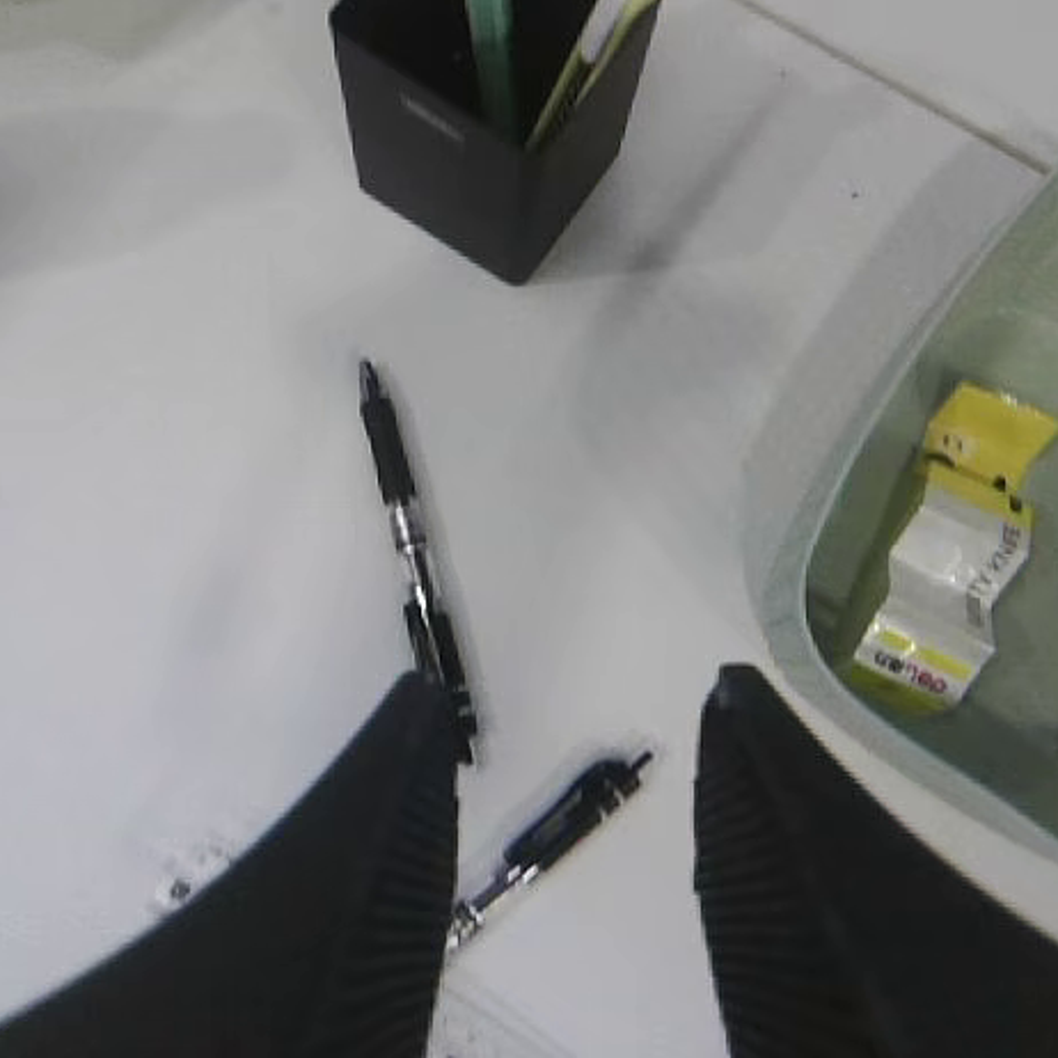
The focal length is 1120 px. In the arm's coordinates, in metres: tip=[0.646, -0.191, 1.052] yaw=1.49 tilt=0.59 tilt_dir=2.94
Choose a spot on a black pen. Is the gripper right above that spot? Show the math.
Black pen: at (431, 635)
Going straight down, the gripper lands at: (492, 658)
Gap right in the image ≈ -0.021 m
Gap up in the image ≈ 0.008 m
Image right, in the arm's axes = (cos(yaw), sin(yaw)) = (cos(1.49), sin(1.49)) = (0.081, 0.997)
Image up, in the arm's axes = (-sin(yaw), cos(yaw)) = (-0.997, 0.081)
Move = gap right × image right + gap up × image up = -0.021 × (0.081, 0.997) + 0.008 × (-0.997, 0.081) = (-0.010, -0.020) m
Goal = tip + move = (0.646, -0.191) + (-0.010, -0.020) = (0.636, -0.211) m
Length of the move = √((-0.010)² + (-0.020)²) = 0.022 m
Lined up (within 0.02 m)? 0.022 ≥ 0.02, so no
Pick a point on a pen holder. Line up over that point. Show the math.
Pen holder: at (431, 159)
Going straight down, the gripper lands at: (492, 658)
Gap right in the image ≈ -0.022 m
Gap up in the image ≈ 0.159 m
Image right, in the arm's axes = (cos(yaw), sin(yaw)) = (cos(1.49), sin(1.49)) = (0.081, 0.997)
Image up, in the arm's axes = (-sin(yaw), cos(yaw)) = (-0.997, 0.081)
Move = gap right × image right + gap up × image up = -0.022 × (0.081, 0.997) + 0.159 × (-0.997, 0.081) = (-0.160, -0.009) m
Goal = tip + move = (0.646, -0.191) + (-0.160, -0.009) = (0.486, -0.200) m
Length of the move = √((-0.160)² + (-0.009)²) = 0.160 m
Lined up already (within 0.02 m)? 0.160 ≥ 0.02, so no
